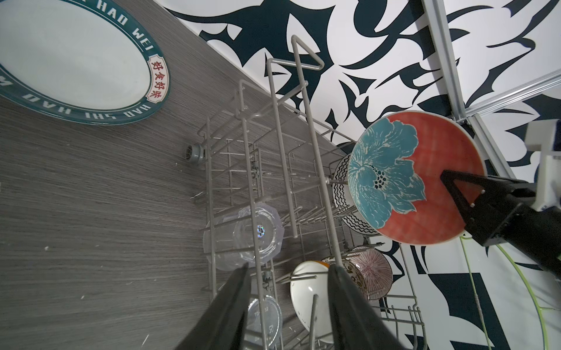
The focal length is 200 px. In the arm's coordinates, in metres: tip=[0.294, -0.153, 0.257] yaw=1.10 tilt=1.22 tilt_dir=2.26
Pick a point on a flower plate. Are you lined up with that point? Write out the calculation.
Flower plate: at (394, 187)
Spot straight below the gripper: (137, 292)
Gap right in the picture ≈ 0.308 m
Gap up in the picture ≈ 0.164 m
Picture right, in the arm's axes = (cos(yaw), sin(yaw)) = (cos(1.10), sin(1.10)) = (0.454, 0.891)
Picture up, in the arm's axes = (-sin(yaw), cos(yaw)) = (-0.891, 0.454)
Move = gap right × picture right + gap up × picture up = 0.308 × (0.454, 0.891) + 0.164 × (-0.891, 0.454) = (-0.006, 0.349) m
Target = tip + move = (0.294, -0.153) + (-0.006, 0.349) = (0.288, 0.196) m
Length of the move = √((-0.006)² + 0.349²) = 0.349 m
Lined up (within 0.02 m)? 0.349 ≥ 0.02, so no
